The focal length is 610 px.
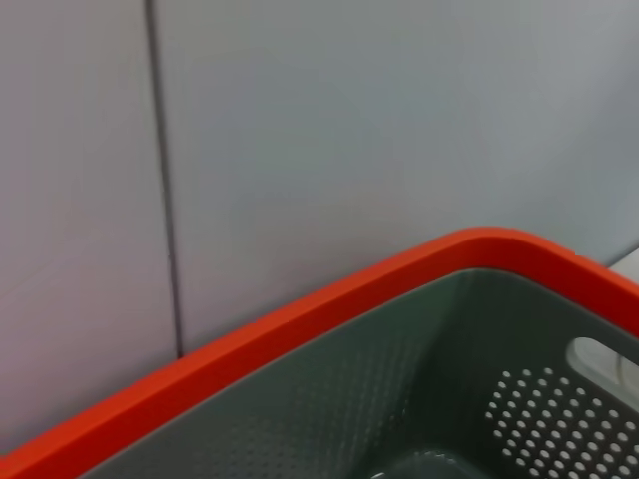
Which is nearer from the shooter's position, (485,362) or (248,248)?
(248,248)

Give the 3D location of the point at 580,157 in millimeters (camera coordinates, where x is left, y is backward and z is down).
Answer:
(-201, -462, -65)

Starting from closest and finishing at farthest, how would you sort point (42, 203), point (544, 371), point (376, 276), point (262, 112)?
point (42, 203) < point (262, 112) < point (376, 276) < point (544, 371)

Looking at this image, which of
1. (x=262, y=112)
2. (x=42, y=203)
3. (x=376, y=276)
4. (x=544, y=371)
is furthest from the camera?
(x=544, y=371)

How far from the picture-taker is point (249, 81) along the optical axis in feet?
0.776

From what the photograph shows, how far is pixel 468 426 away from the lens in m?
0.415

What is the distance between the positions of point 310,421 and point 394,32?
0.202m

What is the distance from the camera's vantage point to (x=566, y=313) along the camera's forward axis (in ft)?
1.105

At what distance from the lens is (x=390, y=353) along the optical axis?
347 millimetres

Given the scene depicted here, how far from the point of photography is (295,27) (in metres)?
0.236

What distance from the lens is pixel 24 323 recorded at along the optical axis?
9.30 inches

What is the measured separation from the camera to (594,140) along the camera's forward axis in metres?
0.461

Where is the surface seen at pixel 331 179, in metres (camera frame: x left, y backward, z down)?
(-0.010, -0.299, -0.032)

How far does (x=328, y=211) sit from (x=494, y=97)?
4.75 inches

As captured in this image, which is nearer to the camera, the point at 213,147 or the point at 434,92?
the point at 213,147

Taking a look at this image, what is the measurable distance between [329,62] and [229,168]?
0.062 metres

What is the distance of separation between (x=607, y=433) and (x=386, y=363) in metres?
0.129

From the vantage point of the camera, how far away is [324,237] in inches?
12.66

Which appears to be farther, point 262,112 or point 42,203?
point 262,112

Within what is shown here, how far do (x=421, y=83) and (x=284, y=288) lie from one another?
127 mm

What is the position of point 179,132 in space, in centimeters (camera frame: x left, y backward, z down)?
(5.0, -23.0, -4.2)

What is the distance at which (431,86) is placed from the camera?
0.307m
